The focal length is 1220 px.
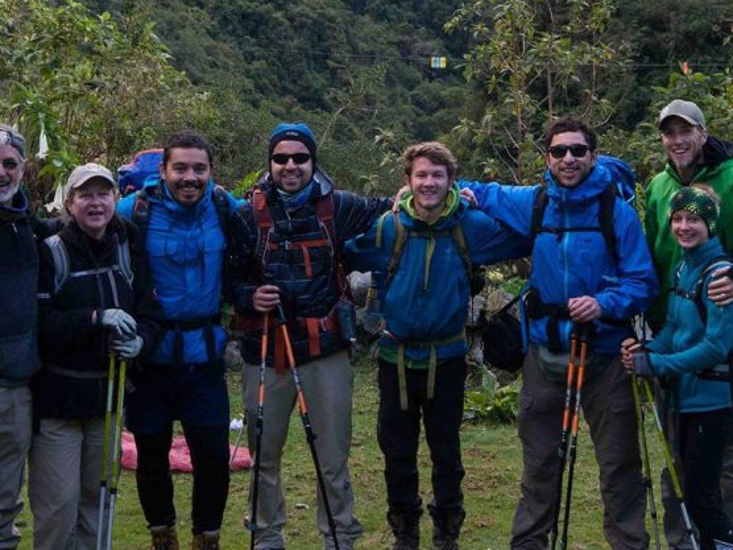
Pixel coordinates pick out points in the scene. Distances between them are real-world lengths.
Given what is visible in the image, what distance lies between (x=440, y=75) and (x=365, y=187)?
1479 inches

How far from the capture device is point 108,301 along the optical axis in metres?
5.27

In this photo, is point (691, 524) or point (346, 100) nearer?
point (691, 524)

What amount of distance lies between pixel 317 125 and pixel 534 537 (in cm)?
2252

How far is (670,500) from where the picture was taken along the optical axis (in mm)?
5789

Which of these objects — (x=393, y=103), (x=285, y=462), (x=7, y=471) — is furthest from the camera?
(x=393, y=103)

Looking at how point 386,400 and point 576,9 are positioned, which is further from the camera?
point 576,9

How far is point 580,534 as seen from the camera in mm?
6775

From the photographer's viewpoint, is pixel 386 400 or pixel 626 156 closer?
pixel 386 400

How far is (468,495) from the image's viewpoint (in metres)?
7.63

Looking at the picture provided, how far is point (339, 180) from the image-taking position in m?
18.1

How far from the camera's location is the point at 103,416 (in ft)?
17.4

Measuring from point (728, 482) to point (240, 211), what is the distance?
8.39 feet

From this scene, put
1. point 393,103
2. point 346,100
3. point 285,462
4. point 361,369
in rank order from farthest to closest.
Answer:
point 393,103
point 346,100
point 361,369
point 285,462

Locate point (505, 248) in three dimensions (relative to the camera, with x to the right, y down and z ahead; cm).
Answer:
(65, -12, 573)

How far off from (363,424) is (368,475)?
1570mm

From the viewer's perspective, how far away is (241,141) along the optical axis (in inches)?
767

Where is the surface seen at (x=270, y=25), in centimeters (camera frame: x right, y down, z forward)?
(-414, -1079, 5274)

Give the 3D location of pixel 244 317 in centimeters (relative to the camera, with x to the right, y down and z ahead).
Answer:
(-57, 20, 571)

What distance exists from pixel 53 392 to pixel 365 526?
2378mm

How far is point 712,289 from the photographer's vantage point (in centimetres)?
510

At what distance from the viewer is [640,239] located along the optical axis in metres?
5.45

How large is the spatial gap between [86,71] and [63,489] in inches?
363
